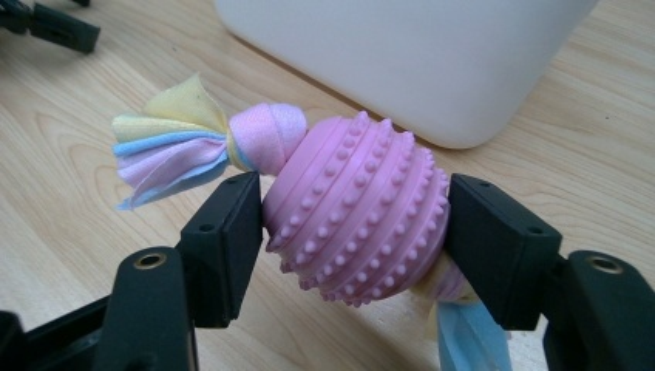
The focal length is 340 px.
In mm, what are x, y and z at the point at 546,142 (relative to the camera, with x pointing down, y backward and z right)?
(-29, -225, 149)

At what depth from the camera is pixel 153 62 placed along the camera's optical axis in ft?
0.878

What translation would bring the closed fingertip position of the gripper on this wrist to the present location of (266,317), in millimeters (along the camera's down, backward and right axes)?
(55, -50, -38)

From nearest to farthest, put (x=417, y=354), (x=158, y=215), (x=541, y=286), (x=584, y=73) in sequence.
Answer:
(x=541, y=286), (x=417, y=354), (x=158, y=215), (x=584, y=73)

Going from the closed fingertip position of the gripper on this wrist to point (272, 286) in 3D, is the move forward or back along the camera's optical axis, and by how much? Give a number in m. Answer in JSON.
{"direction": "forward", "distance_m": 0.058}

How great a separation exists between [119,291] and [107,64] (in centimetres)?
27.6

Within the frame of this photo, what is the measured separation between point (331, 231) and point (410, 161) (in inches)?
1.13

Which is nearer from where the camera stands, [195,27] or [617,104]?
[617,104]

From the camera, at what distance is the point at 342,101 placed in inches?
9.57

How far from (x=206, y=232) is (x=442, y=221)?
6.2cm

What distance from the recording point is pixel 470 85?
0.547 ft

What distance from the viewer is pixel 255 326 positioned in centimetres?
16.0

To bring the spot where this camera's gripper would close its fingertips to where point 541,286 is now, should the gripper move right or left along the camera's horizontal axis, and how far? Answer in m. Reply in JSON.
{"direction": "right", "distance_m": 0.037}

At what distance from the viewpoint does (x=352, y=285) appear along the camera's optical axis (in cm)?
9.0

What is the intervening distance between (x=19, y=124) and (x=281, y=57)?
0.619 feet

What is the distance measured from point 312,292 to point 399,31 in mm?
137

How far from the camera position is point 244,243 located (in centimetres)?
8.4

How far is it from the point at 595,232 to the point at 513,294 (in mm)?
162

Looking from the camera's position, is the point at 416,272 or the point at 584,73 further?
the point at 584,73

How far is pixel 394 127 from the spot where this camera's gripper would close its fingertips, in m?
0.131

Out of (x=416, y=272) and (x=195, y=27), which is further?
(x=195, y=27)

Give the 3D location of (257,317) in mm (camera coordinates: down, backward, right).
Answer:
(64, -162, -33)

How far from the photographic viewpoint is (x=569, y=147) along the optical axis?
0.224 metres

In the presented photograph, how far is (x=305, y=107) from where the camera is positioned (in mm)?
240

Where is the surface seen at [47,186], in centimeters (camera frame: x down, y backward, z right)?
(0.0, -20.3, -17.0)

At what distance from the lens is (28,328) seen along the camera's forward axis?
15.9 cm

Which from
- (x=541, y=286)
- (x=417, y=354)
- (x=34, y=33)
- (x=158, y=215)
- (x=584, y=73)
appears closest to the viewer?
(x=541, y=286)
